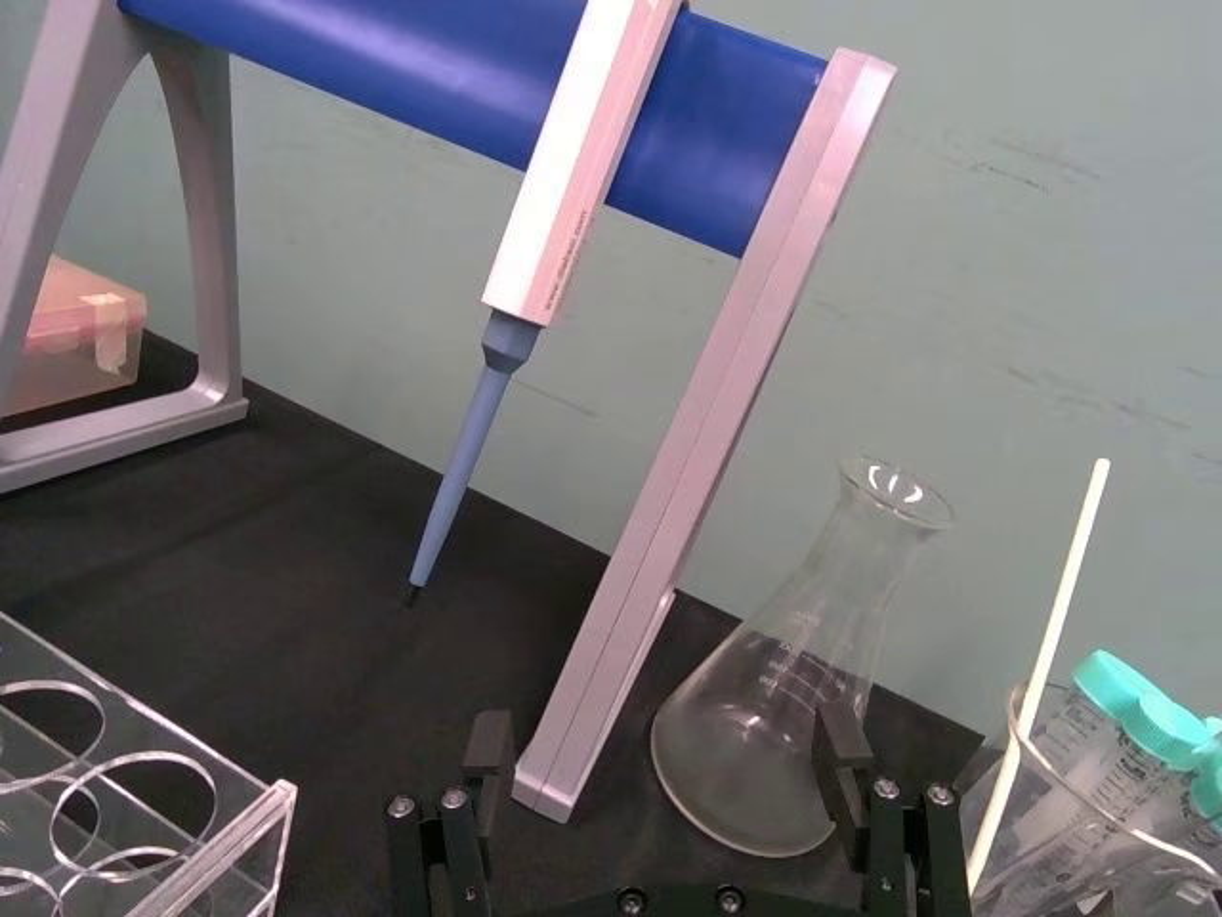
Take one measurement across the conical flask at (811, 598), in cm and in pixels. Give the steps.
True size ≈ 15.5 cm
Opposite edges: (718, 839), (866, 458)
Apparent size = √((866 − 718)² + (839 − 458)²) = 409 px
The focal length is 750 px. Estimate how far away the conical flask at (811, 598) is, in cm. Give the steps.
Distance from the camera = focal length × true size ÷ apparent size = 750 × 15.5 ÷ 409 = 28.4 cm
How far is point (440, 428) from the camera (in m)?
0.777
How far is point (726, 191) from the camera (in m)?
0.246
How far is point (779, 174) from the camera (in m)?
0.236
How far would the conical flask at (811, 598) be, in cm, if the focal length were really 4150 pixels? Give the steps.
Distance from the camera = focal length × true size ÷ apparent size = 4150 × 15.5 ÷ 409 = 157.3 cm
